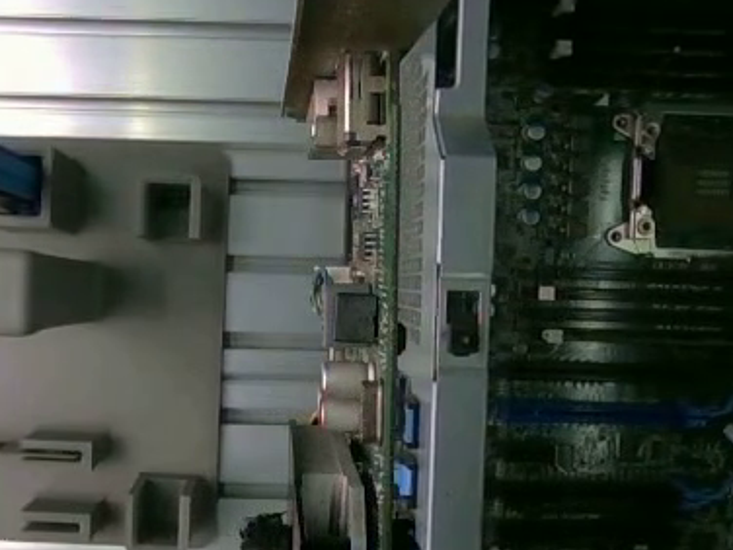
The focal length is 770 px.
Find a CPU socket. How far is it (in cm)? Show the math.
Location: (710, 170)
Endpoints: (703, 257), (711, 107)
Apparent size = √((711 - 703)² + (257 - 107)²) = 150 px
True size ≈ 7.4 cm
Depth = focal length × true size / apparent size = 770 × 7.4 / 150 = 38.0 cm
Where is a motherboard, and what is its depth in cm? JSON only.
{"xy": [702, 346], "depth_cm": 38.1}
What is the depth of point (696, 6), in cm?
37.1
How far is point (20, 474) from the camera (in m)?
0.40
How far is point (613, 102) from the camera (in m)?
0.38
